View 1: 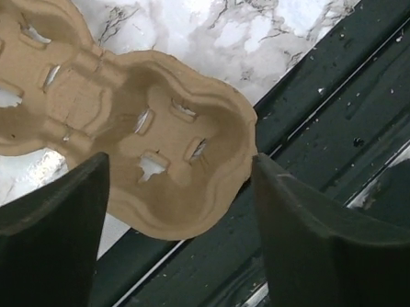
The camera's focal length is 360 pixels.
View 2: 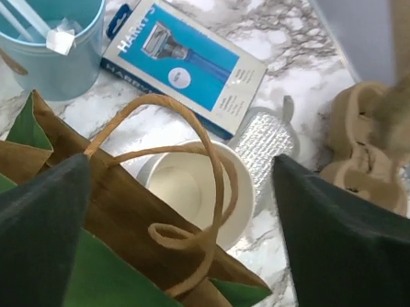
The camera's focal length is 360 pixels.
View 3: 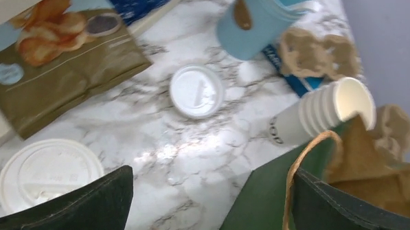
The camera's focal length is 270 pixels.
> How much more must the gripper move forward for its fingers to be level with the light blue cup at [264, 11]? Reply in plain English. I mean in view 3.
34.1 cm forward.
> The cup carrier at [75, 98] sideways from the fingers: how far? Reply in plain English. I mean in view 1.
My estimate is 6.4 cm to the left.
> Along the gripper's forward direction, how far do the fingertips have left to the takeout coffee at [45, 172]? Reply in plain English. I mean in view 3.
Looks like 5.4 cm.
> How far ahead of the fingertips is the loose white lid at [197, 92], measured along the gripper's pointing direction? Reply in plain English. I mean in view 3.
27.0 cm.
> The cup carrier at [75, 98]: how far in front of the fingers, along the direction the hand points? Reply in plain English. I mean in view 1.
It's 6.1 cm.
